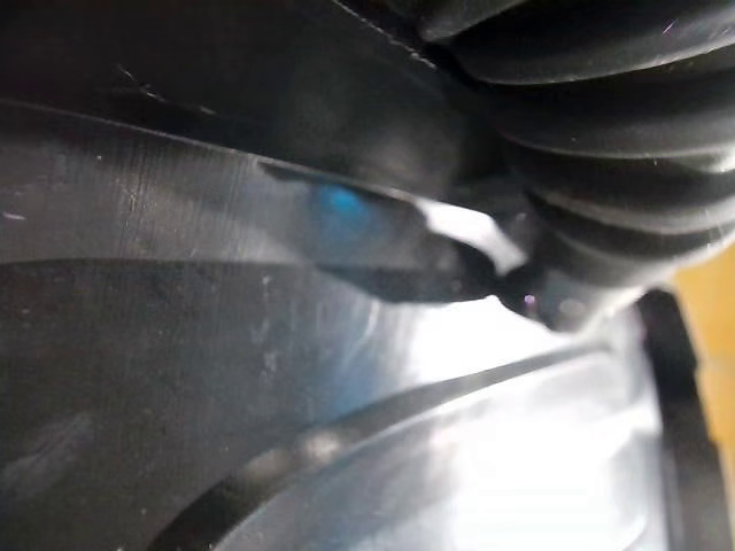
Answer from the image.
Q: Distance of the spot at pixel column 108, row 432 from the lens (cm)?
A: 6.7 centimeters.
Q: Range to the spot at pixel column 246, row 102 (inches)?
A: 2.6 inches.
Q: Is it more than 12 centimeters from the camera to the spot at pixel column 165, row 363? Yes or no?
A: No.
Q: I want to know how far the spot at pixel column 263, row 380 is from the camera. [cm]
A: 8.4 centimeters.
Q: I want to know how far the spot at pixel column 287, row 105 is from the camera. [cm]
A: 6.8 centimeters.
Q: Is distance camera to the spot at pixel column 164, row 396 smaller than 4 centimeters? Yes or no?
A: No.
